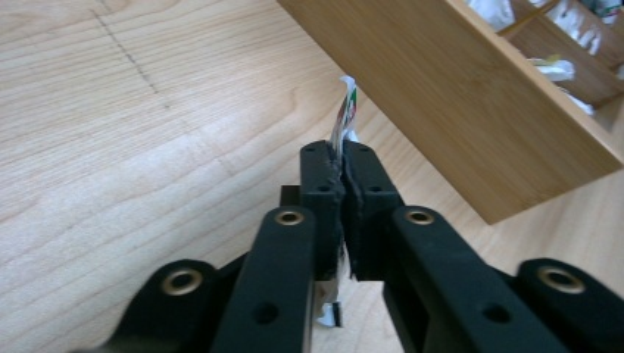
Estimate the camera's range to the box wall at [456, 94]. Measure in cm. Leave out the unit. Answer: 17.1
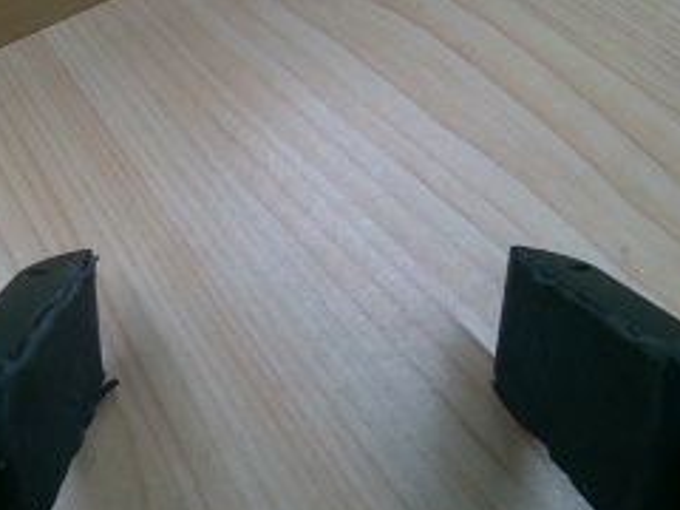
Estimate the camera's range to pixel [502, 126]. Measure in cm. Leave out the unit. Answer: 13.8
